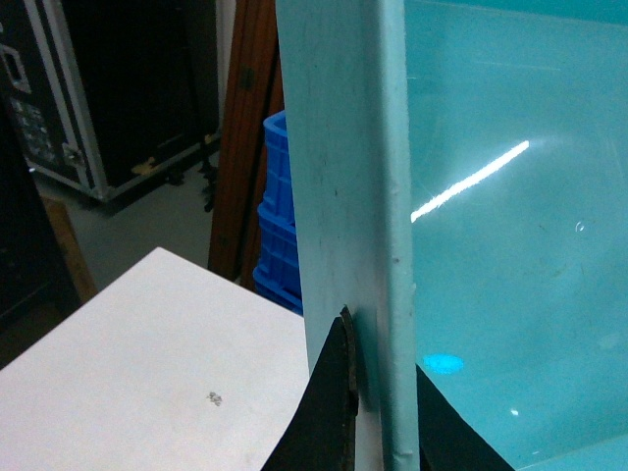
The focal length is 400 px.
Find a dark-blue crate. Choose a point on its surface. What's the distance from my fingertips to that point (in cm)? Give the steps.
Where the fingertips would meet: at (358, 335), depth ≈ 10.0 cm
Dark-blue crate: at (278, 195), depth ≈ 63.9 cm
Ahead = object depth − fingertip depth = 63.9 − 10.0 = 53.9 cm
Right of the fingertips ≈ -8.2 cm
Down from the fingertips ≈ -10.3 cm
Distance = √(ahead² + right² + down²) = √(53.9² + (-8.2)² + (-10.3)²) = 55.5 cm
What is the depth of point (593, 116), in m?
0.193
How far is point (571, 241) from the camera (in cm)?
19.1
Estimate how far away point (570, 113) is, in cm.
18.8
